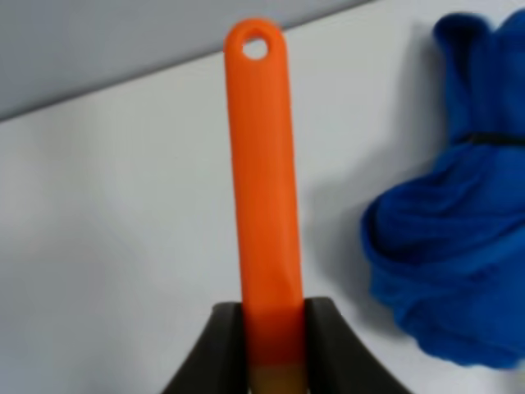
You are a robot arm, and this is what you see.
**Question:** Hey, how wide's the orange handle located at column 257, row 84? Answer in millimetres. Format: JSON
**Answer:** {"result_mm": 13}

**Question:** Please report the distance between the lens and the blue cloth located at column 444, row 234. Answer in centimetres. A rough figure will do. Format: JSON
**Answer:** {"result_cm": 18}

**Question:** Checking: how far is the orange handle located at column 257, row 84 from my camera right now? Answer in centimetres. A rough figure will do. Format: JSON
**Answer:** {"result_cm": 10}

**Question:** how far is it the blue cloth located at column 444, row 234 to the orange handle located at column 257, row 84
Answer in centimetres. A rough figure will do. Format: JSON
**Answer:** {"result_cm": 11}

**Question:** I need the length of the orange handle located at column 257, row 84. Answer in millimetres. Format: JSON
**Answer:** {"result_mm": 72}

